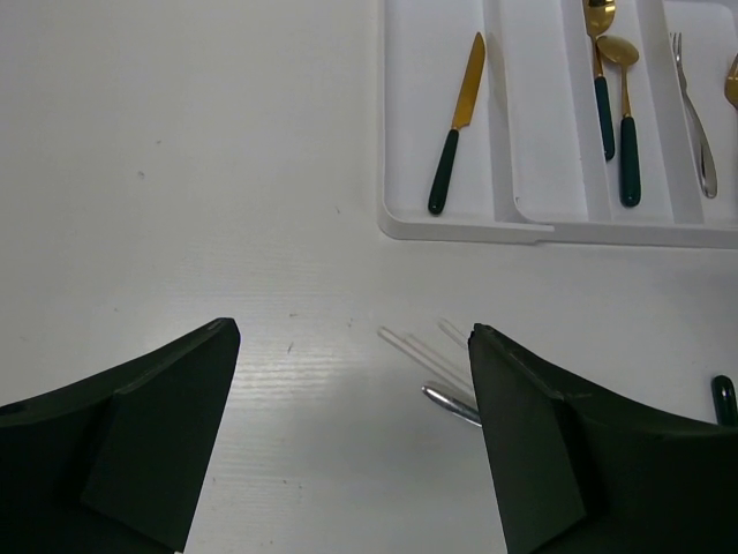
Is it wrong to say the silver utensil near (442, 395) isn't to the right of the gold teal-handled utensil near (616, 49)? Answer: no
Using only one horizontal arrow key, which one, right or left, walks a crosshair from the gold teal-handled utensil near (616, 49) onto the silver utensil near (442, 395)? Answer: left
